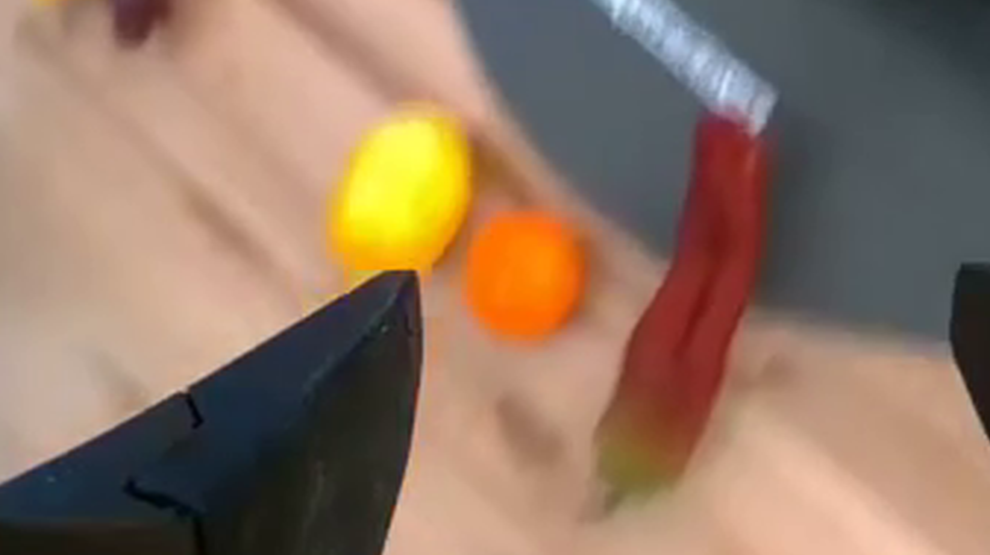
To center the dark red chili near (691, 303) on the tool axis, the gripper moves 0.02 meters right and 0.10 meters down.
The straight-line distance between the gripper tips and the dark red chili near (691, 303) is 0.20 meters.
